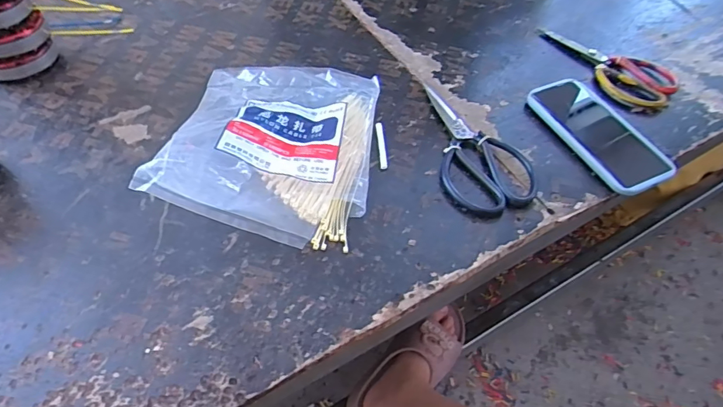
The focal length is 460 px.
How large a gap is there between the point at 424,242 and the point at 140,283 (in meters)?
0.26

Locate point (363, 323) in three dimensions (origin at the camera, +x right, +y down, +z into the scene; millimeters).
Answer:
(2, 101, 385)

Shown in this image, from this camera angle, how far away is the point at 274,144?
468mm

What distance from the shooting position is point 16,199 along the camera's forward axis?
17.62 inches

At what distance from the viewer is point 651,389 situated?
884 millimetres

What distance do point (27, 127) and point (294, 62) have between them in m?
0.31

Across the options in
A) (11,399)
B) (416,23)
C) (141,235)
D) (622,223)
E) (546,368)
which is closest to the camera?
(11,399)

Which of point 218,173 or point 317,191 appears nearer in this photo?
point 218,173

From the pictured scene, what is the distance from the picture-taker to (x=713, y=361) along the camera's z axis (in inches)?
35.21

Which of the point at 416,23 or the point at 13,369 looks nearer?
the point at 13,369

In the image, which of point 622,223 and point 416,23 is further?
point 622,223

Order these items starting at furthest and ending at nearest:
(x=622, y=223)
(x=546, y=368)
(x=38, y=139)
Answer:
1. (x=622, y=223)
2. (x=546, y=368)
3. (x=38, y=139)

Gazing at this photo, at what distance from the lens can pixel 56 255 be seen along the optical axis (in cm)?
41.5

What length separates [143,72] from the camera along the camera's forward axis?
56.9 cm

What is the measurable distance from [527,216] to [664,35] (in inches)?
17.07

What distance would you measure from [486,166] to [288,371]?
0.952 ft

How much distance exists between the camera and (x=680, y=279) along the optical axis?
1.05m

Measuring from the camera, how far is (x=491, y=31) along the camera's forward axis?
0.65 meters

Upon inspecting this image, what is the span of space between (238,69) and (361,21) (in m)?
0.19

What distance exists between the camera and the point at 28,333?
372 millimetres

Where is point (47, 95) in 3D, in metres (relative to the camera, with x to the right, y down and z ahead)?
(-0.371, -0.128, 0.538)

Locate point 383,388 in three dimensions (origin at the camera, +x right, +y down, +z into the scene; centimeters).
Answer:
(3.3, 27.2, 67.1)

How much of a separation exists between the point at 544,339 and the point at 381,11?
0.73 metres
